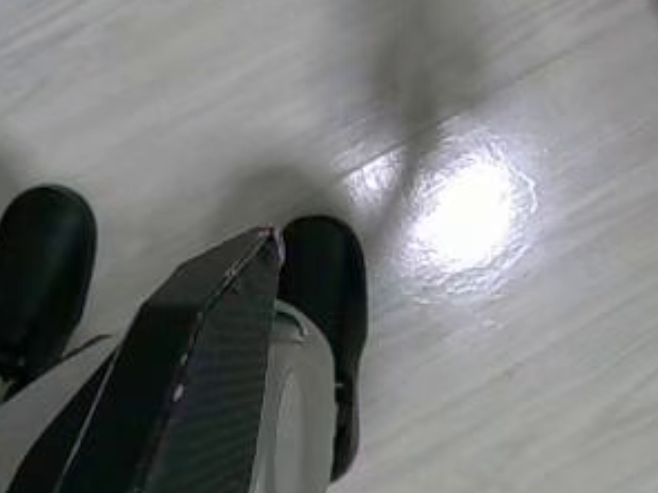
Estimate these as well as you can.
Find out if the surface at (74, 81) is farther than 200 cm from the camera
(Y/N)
N
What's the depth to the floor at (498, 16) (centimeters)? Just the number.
61.7
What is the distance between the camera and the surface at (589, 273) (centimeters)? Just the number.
64.1
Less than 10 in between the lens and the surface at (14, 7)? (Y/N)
N
